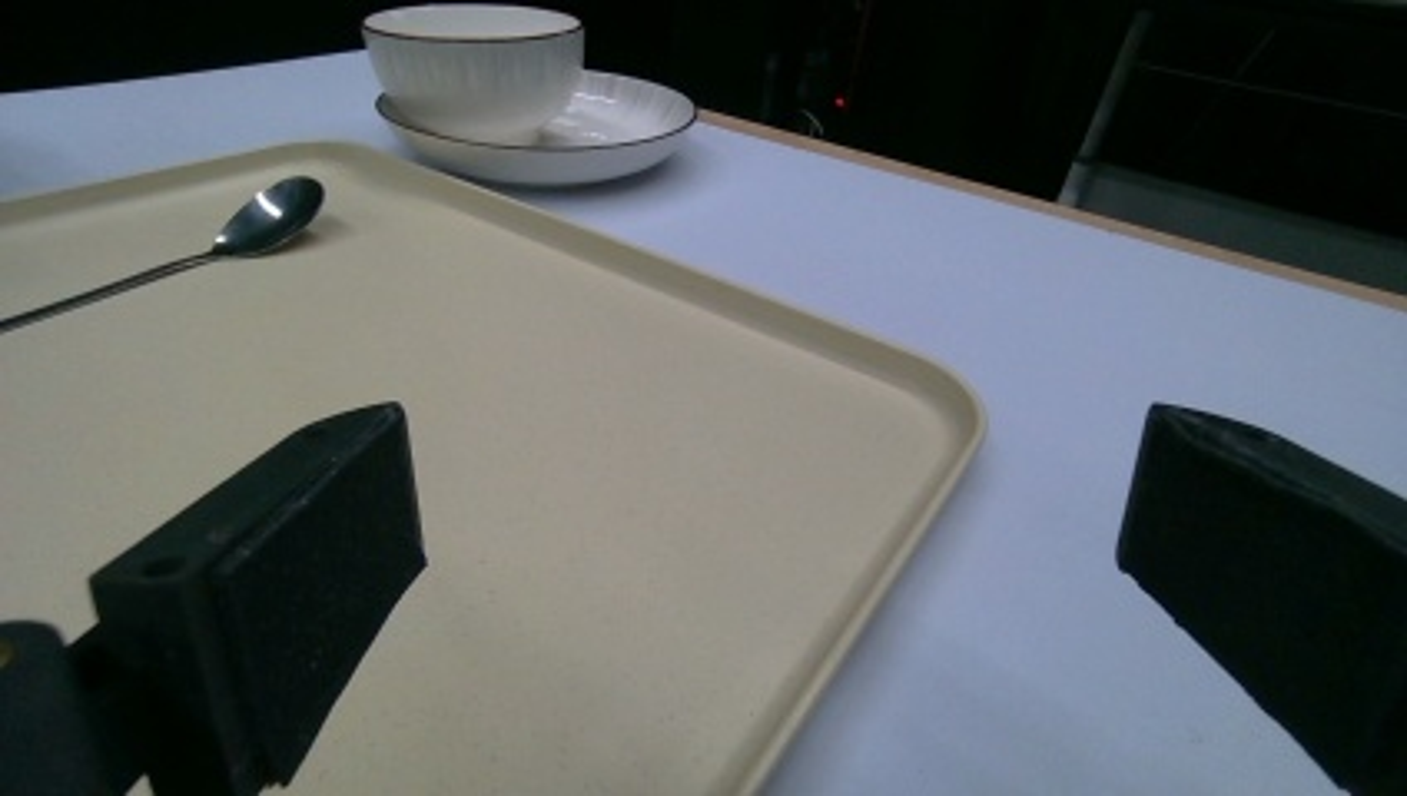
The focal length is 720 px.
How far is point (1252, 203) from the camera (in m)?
1.404
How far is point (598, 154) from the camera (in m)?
0.351
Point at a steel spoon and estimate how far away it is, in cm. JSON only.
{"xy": [270, 220], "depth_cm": 29.5}
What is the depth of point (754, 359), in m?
0.255
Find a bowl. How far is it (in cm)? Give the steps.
Position in the image: (476, 64)
Endpoints: (376, 72), (579, 72)
Apparent size = 579 - 376 = 203 px
Real size: about 10.1 cm
Depth = focal length * real size / apparent size = 720 * 10.1 / 203 = 35.8 cm
